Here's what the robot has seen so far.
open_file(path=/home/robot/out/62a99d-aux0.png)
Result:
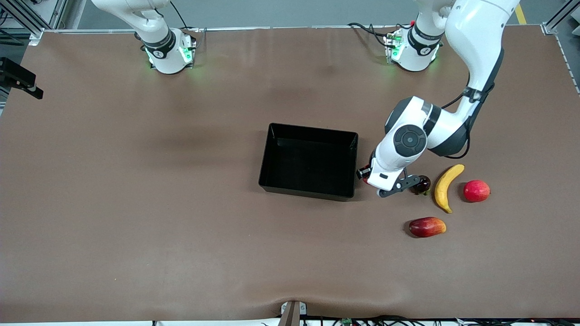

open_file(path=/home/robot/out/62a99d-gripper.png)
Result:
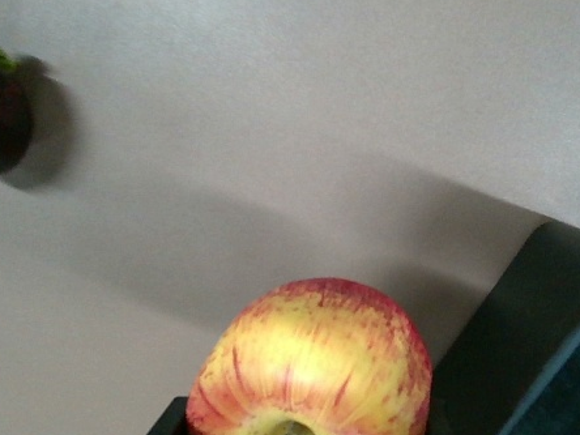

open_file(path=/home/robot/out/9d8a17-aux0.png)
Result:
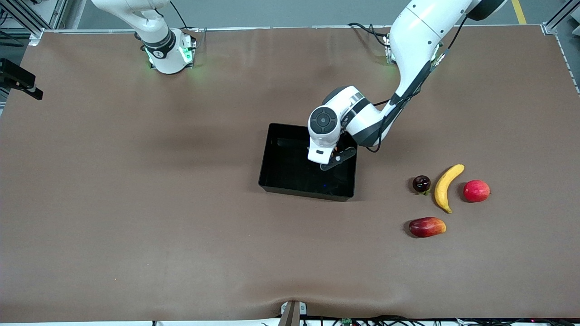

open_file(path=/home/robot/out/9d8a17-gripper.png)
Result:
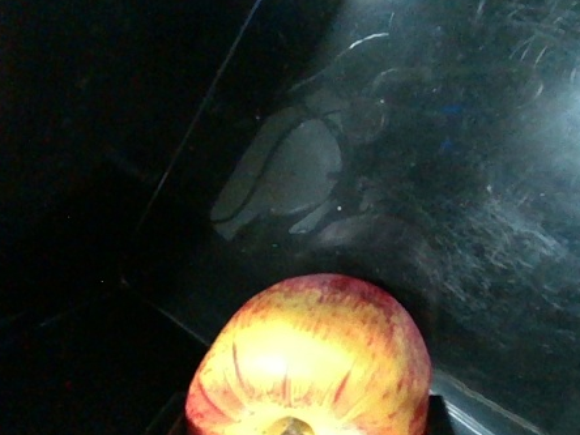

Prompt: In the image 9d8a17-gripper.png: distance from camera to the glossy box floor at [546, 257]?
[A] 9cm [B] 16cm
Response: [B]

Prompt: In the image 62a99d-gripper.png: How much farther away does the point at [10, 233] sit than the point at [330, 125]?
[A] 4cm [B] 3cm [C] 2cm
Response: [A]

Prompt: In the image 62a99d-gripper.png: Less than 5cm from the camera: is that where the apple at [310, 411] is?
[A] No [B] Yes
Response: [A]

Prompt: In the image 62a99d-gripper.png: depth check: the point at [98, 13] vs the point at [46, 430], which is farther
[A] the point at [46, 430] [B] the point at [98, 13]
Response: [A]

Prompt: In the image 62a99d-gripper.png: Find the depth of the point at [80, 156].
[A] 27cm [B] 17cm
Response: [A]

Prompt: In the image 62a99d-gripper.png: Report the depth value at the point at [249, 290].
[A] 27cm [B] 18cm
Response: [A]

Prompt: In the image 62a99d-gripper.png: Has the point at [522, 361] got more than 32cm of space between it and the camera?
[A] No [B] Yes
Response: [A]

